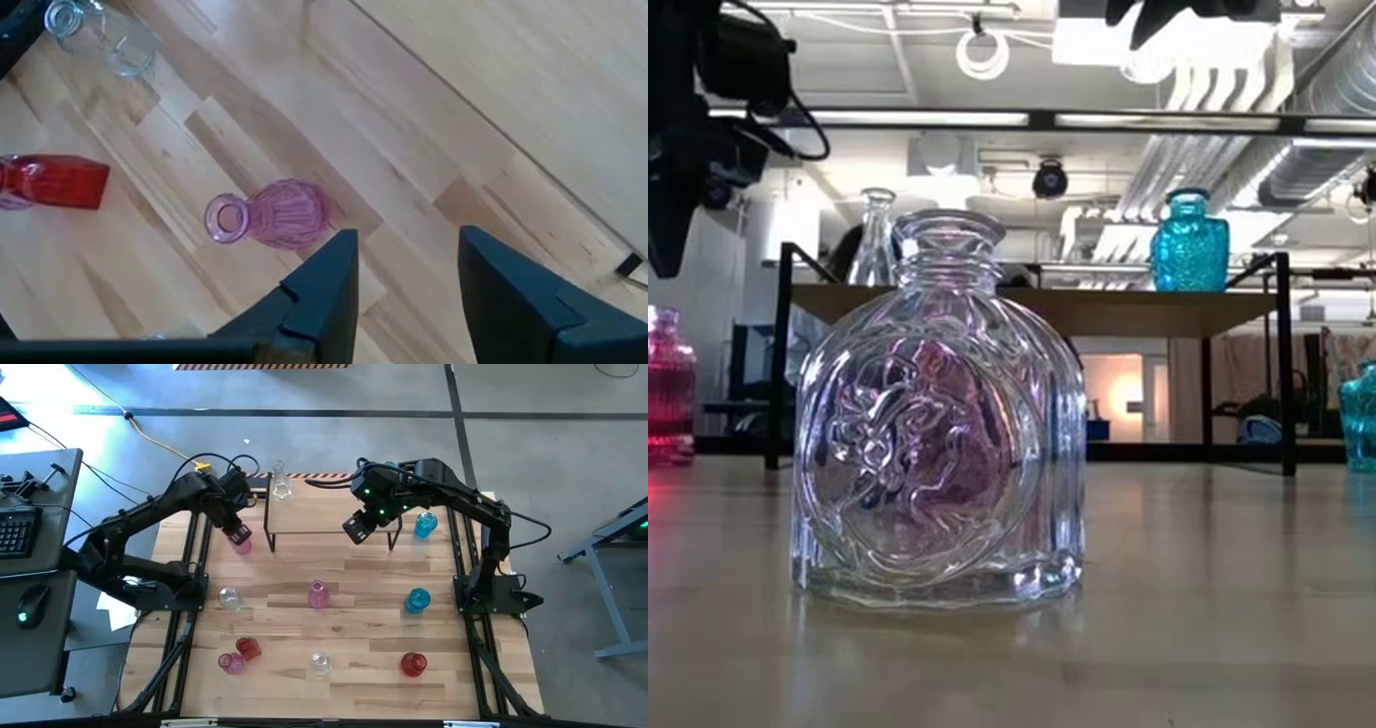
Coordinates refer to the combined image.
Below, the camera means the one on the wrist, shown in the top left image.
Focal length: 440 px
Need to know the nearer one: the point at (517, 340) or the shelf located at (577, 76). The point at (517, 340) is the nearer one.
Find the distance between the point at (493, 13) and the camera. Roughly is fine. Roughly 267 mm from the viewpoint.
Distance, the point at (154, 288) to the shelf located at (577, 76)? Roughly is fine. Close to 452 mm.
camera to the point at (193, 30) distance pls
Roughly is fine. It's 501 mm away.
Tell me if the point at (39, 10) is nearer to the camera than 1400 mm. Reply YES or NO. YES
camera to the point at (154, 288) distance pls
Roughly is fine. The depth is 498 mm.
